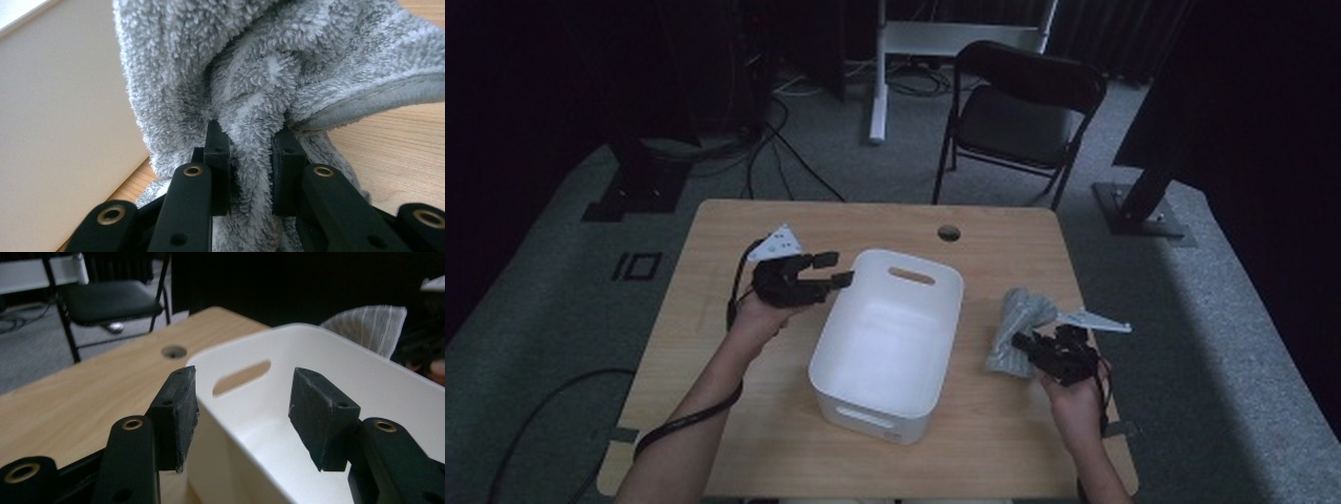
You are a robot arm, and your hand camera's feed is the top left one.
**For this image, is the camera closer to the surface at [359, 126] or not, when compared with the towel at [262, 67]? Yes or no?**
No.

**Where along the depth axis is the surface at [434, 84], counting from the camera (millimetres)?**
Roughly 71 millimetres.

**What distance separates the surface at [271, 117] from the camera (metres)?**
Roughly 0.084 metres.

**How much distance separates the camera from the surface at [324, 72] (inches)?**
Roughly 3.3 inches.

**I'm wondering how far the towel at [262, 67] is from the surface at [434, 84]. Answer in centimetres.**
Roughly 5.4 centimetres.

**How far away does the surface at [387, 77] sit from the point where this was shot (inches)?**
Roughly 2.9 inches.

